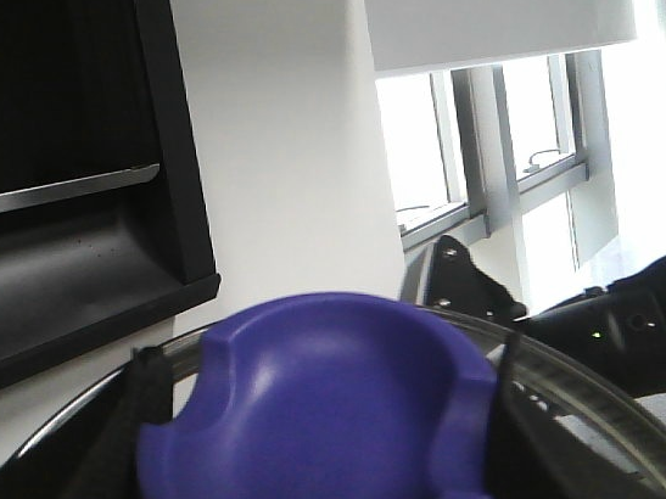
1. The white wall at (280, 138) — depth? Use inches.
About 26.4 in.
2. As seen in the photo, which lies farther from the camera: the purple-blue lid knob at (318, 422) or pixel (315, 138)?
Pixel (315, 138).
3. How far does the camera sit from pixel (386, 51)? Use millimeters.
About 999 mm.
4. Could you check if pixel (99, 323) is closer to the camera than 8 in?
No.
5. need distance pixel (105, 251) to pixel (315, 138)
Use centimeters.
About 30.9 cm.
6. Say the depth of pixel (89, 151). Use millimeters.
About 492 mm.
